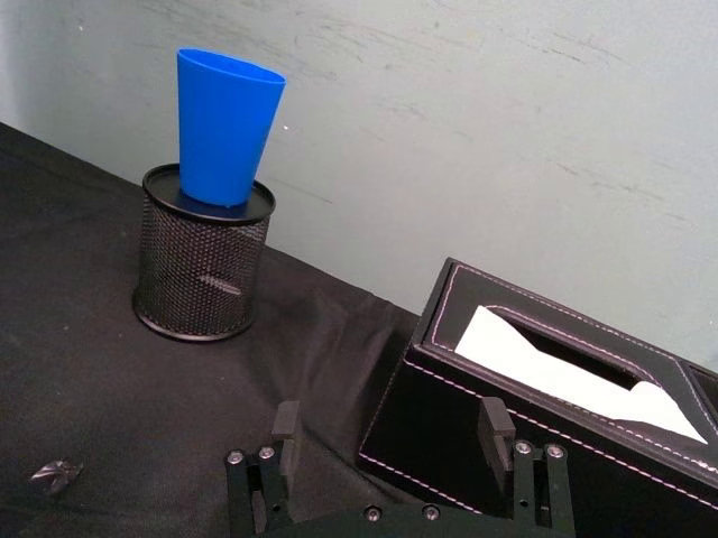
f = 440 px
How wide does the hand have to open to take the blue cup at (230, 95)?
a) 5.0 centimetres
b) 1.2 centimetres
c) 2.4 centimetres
a
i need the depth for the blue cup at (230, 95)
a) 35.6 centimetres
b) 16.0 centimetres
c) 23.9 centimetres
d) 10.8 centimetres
c
